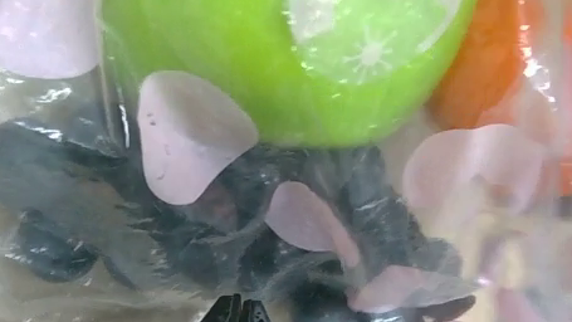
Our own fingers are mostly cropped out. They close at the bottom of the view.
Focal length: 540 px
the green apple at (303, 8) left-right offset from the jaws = right 1.3 cm
